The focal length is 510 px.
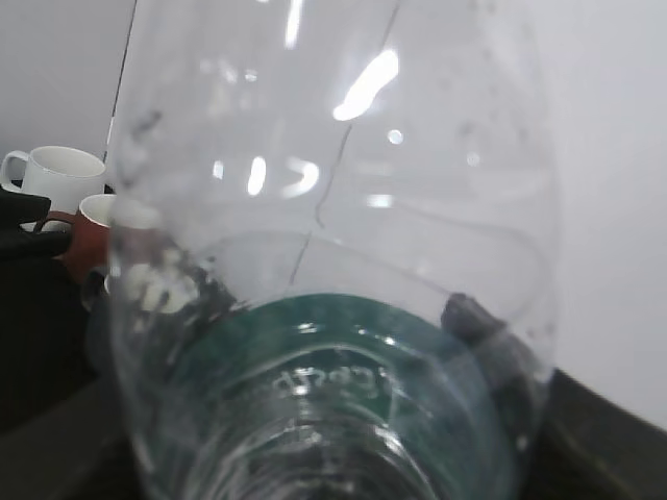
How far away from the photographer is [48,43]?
0.58 metres

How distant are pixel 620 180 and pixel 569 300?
0.328 ft

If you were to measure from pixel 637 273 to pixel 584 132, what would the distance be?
0.367 feet

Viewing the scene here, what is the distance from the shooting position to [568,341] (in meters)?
0.41

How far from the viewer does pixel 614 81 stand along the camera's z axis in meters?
0.37

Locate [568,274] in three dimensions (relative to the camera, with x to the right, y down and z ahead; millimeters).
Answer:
(184, 33, 408)

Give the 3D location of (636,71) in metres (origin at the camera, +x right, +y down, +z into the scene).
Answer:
(0.212, -0.114, 0.364)

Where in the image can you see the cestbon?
(335, 260)

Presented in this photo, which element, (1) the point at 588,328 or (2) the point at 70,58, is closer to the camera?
(1) the point at 588,328

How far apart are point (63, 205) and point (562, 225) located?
47.1 cm

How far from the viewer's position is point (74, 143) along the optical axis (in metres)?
0.65

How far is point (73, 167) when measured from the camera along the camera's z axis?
0.58 metres

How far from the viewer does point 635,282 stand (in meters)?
0.39

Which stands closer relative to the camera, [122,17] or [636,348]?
[636,348]

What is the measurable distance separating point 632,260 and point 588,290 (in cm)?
3.8

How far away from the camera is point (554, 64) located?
0.39 m

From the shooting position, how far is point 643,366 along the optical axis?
15.32 inches
